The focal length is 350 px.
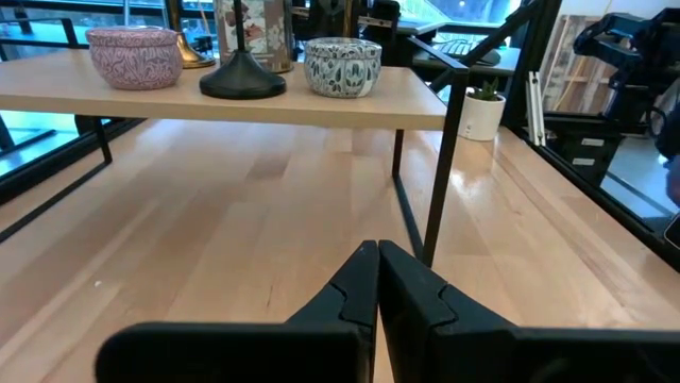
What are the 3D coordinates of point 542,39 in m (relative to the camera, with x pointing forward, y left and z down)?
(0.642, -0.375, -0.292)

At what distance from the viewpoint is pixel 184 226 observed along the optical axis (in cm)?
36.4

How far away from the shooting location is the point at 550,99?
323.0 cm

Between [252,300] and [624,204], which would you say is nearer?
[252,300]

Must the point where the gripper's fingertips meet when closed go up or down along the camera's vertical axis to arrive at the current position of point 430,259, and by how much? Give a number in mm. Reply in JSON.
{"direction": "down", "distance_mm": 41}

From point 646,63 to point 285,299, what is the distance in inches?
32.44

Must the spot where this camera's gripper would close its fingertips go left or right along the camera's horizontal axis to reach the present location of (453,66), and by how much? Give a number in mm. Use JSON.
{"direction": "right", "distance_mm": 67}

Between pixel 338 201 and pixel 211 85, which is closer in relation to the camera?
pixel 211 85

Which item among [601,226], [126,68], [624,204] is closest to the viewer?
[126,68]

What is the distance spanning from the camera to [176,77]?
28.2 cm

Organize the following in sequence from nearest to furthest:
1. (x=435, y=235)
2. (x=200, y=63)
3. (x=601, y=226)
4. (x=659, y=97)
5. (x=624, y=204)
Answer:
1. (x=435, y=235)
2. (x=200, y=63)
3. (x=601, y=226)
4. (x=624, y=204)
5. (x=659, y=97)

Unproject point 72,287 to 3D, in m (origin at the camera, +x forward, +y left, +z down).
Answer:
(0.282, 0.225, 0.077)

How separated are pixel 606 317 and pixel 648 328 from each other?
3.1cm

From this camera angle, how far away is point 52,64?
1.078 feet

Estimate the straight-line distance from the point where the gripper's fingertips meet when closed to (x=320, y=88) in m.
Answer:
0.191

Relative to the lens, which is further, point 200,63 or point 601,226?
point 601,226

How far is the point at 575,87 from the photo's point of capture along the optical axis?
317.0 centimetres

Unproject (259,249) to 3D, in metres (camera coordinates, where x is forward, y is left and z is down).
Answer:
(0.340, 0.083, 0.054)

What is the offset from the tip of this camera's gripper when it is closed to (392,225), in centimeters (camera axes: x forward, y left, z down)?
(27.8, -4.5, 1.4)

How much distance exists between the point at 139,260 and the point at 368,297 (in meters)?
0.317

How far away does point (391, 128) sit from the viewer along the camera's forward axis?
9.85 inches

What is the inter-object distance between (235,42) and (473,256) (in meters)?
0.312

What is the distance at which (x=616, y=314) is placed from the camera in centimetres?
29.2

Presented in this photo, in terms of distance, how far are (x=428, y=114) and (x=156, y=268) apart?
26.8 cm

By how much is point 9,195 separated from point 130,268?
0.214 meters

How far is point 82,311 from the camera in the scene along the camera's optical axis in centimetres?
26.3

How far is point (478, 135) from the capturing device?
63.8 centimetres
